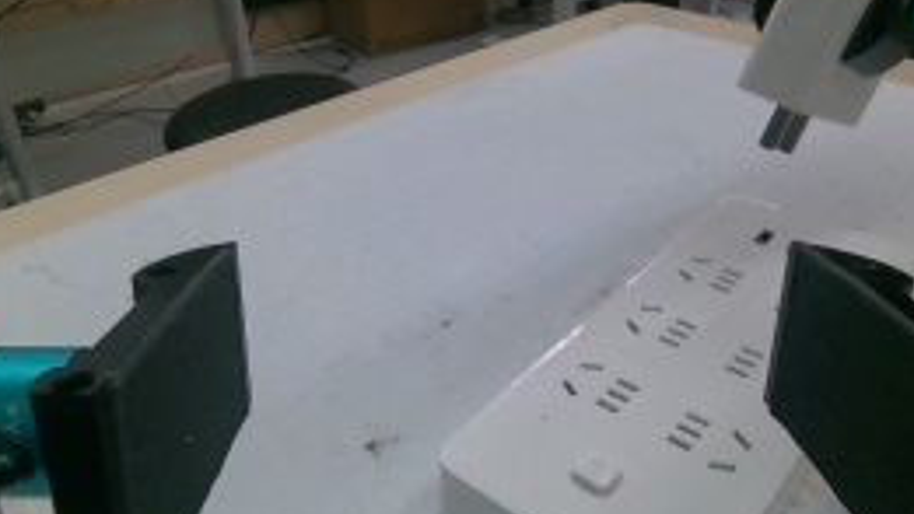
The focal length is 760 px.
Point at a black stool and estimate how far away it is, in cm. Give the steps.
Position in the image: (236, 103)
Opposite edges: (167, 128), (329, 73)
Size in pixels = √((329 − 167)² + (128 − 73)²) = 171 px
True size ≈ 27.4 cm
Depth = focal length × true size / size in pixels = 760 × 27.4 / 171 = 121.8 cm
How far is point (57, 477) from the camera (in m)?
0.07
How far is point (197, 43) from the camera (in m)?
1.89
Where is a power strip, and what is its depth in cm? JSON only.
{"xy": [618, 466], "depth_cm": 22.3}
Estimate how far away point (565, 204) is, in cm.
41.6
